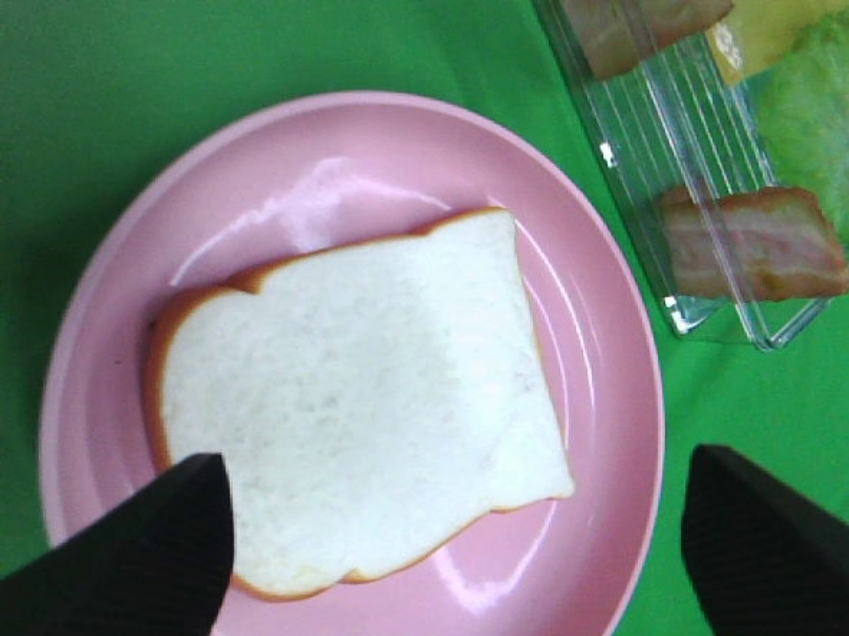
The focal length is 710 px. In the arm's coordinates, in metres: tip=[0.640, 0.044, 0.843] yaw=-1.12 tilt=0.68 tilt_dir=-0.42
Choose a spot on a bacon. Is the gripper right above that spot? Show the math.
Bacon: pixel (786, 247)
Spot straight below the gripper: (269, 438)
Offset right in the picture ≈ 0.173 m
Offset up in the picture ≈ 0.065 m
Picture right, in the arm's axes = (cos(yaw), sin(yaw)) = (cos(-1.12), sin(-1.12)) = (0.436, -0.900)
Picture up, in the arm's axes = (-sin(yaw), cos(yaw)) = (0.900, 0.436)
Move = offset right · picture right + offset up · picture up = 0.173 · (0.436, -0.900) + 0.065 · (0.900, 0.436) = (0.134, -0.127) m
New position = tip + move = (0.640, 0.044) + (0.134, -0.127) = (0.774, -0.083) m
Length of the move = √(0.134² + (-0.127)²) = 0.185 m
Lined up (within 0.02 m)? 0.185 ≥ 0.02, so no
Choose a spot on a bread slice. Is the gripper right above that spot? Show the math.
Bread slice: pixel (365, 386)
Spot straight below the gripper: (269, 438)
Offset right in the picture ≈ 0.030 m
Offset up in the picture ≈ 0.014 m
Picture right, in the arm's axes = (cos(yaw), sin(yaw)) = (cos(-1.12), sin(-1.12)) = (0.436, -0.900)
Picture up, in the arm's axes = (-sin(yaw), cos(yaw)) = (0.900, 0.436)
Move = offset right · picture right + offset up · picture up = 0.030 · (0.436, -0.900) + 0.014 · (0.900, 0.436) = (0.026, -0.021) m
New position = tip + move = (0.640, 0.044) + (0.026, -0.021) = (0.666, 0.023) m
Length of the move = √(0.026² + (-0.021)²) = 0.033 m
Lined up (within 0.02 m)? 0.033 ≥ 0.02, so no
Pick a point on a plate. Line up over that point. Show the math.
Plate: pixel (515, 606)
Spot straight below the gripper: (269, 438)
Offset right in the picture ≈ 0.098 m
Offset up in the picture ≈ -0.068 m
Picture right, in the arm's axes = (cos(yaw), sin(yaw)) = (cos(-1.12), sin(-1.12)) = (0.436, -0.900)
Picture up, in the arm's axes = (-sin(yaw), cos(yaw)) = (0.900, 0.436)
Move = offset right · picture right + offset up · picture up = 0.098 · (0.436, -0.900) + (-0.068) · (0.900, 0.436) = (-0.018, -0.118) m
New position = tip + move = (0.640, 0.044) + (-0.018, -0.118) = (0.622, -0.074) m
Length of the move = √((-0.018)² + (-0.118)²) = 0.119 m
Already lined up (within 0.02 m)? 0.119 ≥ 0.02, so no
